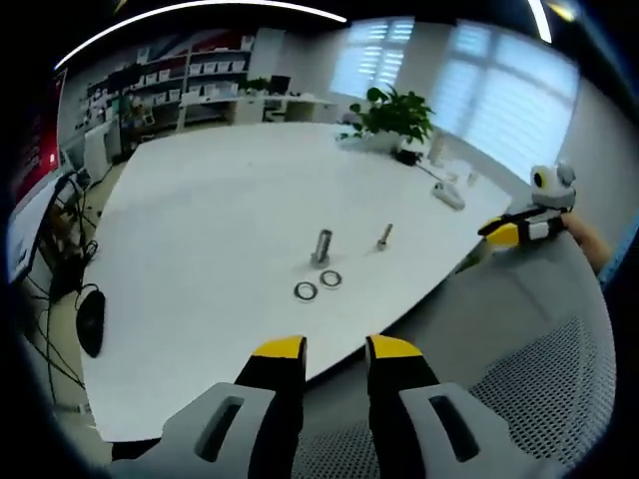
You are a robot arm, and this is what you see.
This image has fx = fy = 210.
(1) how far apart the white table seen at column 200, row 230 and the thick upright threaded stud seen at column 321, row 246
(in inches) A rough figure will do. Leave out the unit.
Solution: 10
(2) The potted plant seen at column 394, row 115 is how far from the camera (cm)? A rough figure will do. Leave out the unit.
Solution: 81
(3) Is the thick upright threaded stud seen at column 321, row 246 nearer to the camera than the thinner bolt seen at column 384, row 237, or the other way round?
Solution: thick upright threaded stud
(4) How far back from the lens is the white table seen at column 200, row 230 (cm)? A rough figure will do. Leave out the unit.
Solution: 35
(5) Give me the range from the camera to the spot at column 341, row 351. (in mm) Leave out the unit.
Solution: 252
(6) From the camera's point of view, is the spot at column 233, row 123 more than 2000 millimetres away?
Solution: yes
